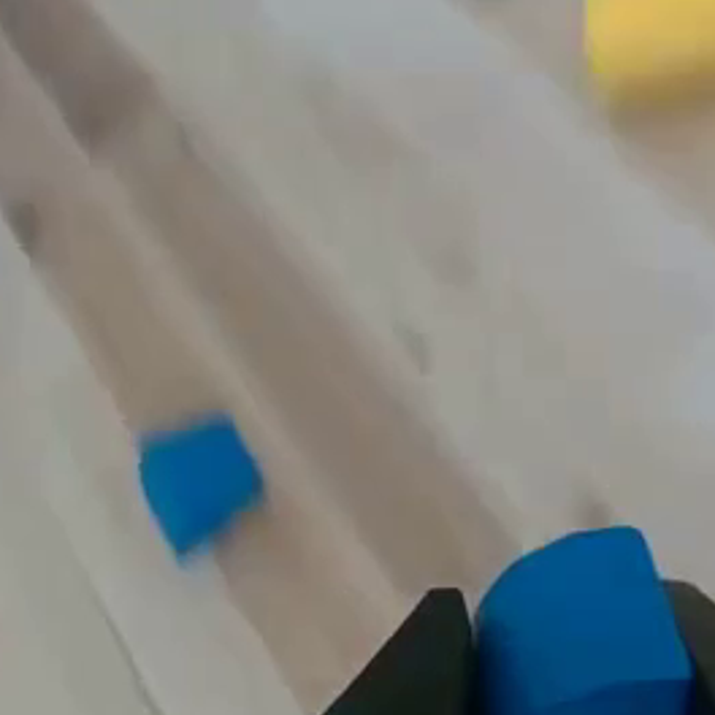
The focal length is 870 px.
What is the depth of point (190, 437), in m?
0.285
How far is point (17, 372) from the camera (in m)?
0.340
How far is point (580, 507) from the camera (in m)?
0.240
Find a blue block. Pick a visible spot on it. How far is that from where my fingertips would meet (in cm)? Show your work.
Where the fingertips would meet: at (531, 628), depth ≈ 10.9 cm
Blue block: at (199, 464), depth ≈ 27.9 cm
Ahead = object depth - fingertip depth = 27.9 - 10.9 = 17.0 cm
Right of the fingertips ≈ -9.0 cm
Down from the fingertips ≈ -2.3 cm
Straight-line distance = √(ahead² + right² + down²) = √(17.0² + (-9.0)² + (-2.3)²) = 19.4 cm
